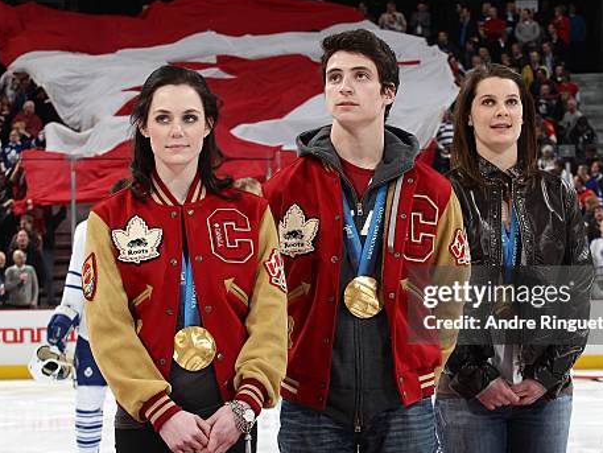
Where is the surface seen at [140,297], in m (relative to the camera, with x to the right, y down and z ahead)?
(-0.38, 0.17, 5.81)

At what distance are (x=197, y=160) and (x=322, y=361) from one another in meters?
0.62

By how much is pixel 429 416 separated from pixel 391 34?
30.9m

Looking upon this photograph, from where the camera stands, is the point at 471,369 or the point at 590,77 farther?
the point at 590,77

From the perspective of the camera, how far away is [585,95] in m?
39.3

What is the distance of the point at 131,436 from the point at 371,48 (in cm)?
116

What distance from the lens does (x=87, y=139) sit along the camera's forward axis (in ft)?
101

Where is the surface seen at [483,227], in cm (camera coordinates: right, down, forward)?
(49, 0, 654)

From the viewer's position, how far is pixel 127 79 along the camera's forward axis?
3400cm

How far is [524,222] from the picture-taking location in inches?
258

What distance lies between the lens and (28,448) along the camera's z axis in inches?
610

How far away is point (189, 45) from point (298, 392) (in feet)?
101

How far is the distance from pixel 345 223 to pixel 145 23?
32236mm

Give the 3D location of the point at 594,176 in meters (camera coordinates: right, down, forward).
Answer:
(3.42, -0.59, 28.35)

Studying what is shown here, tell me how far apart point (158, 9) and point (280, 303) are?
32970mm

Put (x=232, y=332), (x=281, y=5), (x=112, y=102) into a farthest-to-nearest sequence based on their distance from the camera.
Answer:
(x=281, y=5), (x=112, y=102), (x=232, y=332)

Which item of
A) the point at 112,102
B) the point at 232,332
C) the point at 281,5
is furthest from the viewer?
the point at 281,5

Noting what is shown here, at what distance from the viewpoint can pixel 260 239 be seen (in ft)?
19.5

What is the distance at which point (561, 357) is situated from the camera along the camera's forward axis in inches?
252

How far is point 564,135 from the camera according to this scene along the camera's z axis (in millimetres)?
32951

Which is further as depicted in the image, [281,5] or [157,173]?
[281,5]

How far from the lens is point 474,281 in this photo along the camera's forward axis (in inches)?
255
